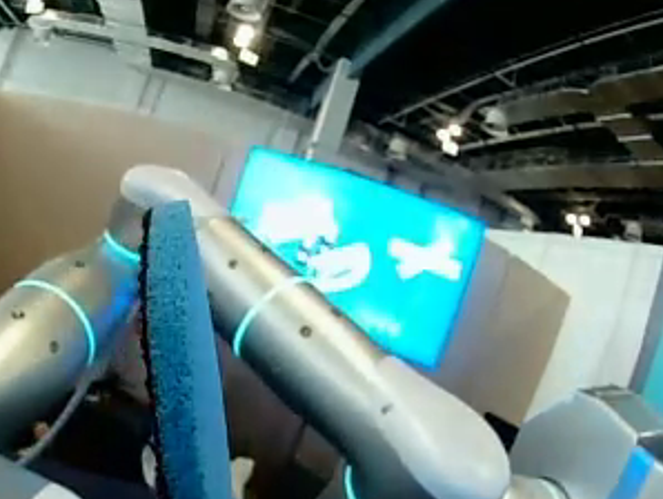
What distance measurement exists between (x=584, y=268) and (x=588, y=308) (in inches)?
12.28

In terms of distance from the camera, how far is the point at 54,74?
5.96 m

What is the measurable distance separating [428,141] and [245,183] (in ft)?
20.20

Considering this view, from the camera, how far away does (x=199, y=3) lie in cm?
536.6

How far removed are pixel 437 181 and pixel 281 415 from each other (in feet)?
20.83

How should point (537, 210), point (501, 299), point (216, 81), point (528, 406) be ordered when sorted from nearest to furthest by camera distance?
point (501, 299)
point (528, 406)
point (216, 81)
point (537, 210)

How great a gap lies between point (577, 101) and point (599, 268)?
2589 mm

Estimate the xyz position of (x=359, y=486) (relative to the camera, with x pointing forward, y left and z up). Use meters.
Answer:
(0.347, -0.029, -0.188)

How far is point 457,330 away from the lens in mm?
2407

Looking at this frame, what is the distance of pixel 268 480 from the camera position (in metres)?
1.82

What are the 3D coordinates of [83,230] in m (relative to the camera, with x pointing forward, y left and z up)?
(2.108, 1.209, 0.134)

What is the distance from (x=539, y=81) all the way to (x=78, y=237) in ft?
16.84

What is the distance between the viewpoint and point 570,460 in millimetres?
474

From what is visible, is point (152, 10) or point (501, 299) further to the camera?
point (152, 10)

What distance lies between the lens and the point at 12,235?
2.05 metres

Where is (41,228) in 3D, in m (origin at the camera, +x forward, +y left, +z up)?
(2.079, 1.452, 0.167)

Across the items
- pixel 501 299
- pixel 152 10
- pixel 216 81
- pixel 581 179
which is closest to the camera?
pixel 501 299

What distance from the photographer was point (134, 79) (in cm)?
646.3

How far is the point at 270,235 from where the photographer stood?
1.99 m

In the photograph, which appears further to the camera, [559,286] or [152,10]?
[152,10]

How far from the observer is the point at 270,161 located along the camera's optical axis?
199.1 cm

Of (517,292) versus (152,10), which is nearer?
(517,292)

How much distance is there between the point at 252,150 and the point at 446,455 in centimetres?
181.5
